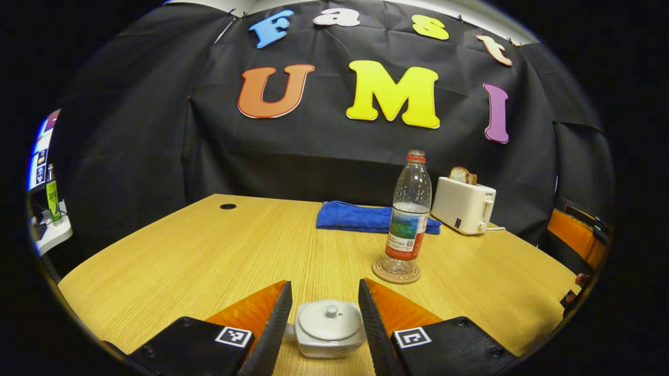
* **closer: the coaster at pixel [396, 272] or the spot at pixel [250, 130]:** coaster at pixel [396, 272]
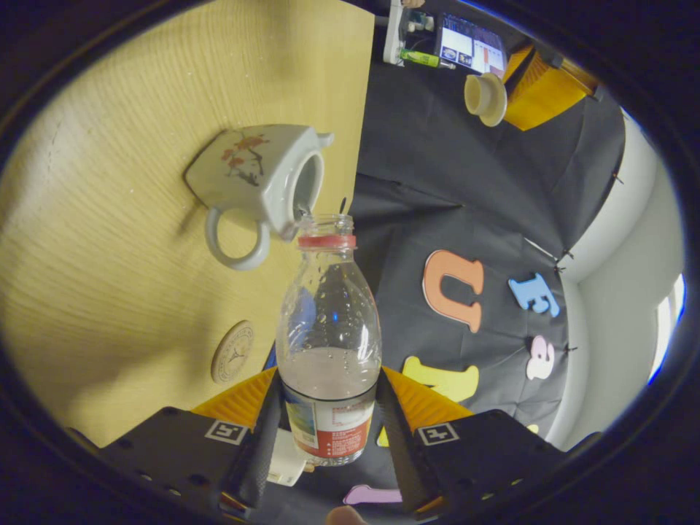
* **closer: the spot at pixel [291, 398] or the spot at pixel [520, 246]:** spot at pixel [291, 398]
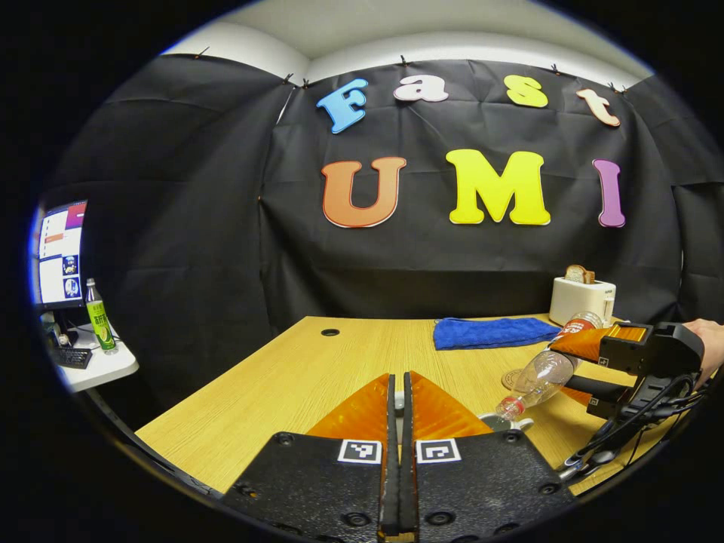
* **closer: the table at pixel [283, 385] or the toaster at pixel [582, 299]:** table
